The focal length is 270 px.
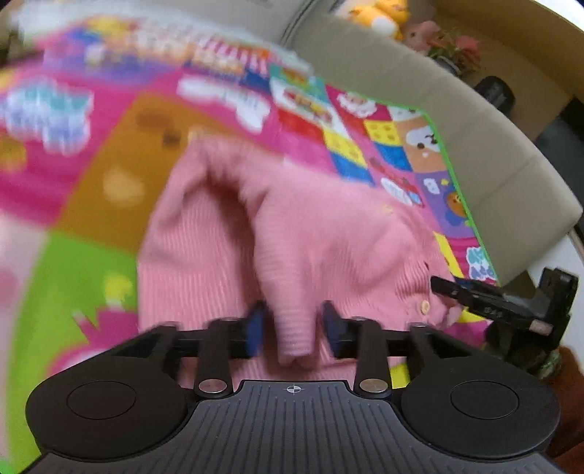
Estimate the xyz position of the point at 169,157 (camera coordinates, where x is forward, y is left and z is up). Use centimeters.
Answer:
(19.5, 9.8, 6.7)

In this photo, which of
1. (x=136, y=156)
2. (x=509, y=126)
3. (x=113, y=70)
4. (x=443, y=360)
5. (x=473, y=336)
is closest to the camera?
(x=443, y=360)

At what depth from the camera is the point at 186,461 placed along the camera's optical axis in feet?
0.113

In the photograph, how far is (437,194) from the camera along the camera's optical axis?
0.574m

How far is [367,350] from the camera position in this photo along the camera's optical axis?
0.075m

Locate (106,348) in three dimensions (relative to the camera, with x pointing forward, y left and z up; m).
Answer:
(0.102, 0.090, -0.052)

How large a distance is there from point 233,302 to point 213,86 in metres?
0.331

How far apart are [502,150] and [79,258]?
765 millimetres

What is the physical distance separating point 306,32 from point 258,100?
1.154 meters

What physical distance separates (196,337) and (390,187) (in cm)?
46.8

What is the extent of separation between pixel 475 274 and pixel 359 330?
486 millimetres

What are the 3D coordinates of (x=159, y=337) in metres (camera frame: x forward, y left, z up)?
(0.079, 0.044, -0.032)

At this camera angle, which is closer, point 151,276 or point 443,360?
point 443,360

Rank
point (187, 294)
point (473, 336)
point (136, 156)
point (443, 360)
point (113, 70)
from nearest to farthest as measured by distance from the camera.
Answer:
1. point (443, 360)
2. point (187, 294)
3. point (136, 156)
4. point (113, 70)
5. point (473, 336)

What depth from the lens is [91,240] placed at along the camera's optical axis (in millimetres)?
129

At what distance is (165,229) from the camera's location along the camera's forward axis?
0.452 feet

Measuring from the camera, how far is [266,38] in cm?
169.6

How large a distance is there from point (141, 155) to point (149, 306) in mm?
126

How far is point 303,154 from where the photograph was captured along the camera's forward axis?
361 millimetres

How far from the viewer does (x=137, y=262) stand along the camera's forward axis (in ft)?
0.448

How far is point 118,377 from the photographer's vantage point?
0.054 meters

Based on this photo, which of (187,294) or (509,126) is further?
(509,126)

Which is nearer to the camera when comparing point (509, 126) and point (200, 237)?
point (200, 237)
